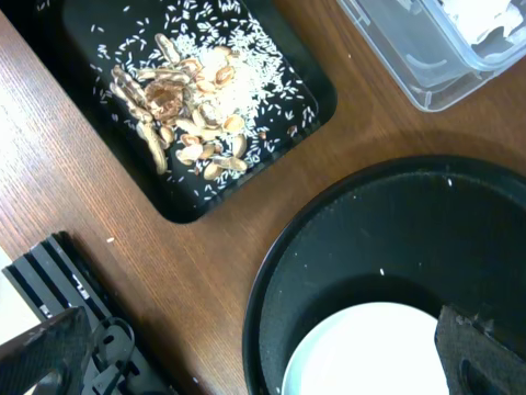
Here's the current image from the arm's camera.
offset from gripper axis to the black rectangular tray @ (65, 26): Left by 0.195 metres and up by 0.071 metres
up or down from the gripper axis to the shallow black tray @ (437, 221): Down
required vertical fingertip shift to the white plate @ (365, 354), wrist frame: Down by 0.227 metres
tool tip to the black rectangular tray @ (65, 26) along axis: 0.306 metres
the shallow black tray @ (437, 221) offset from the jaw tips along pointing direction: 0.238 metres
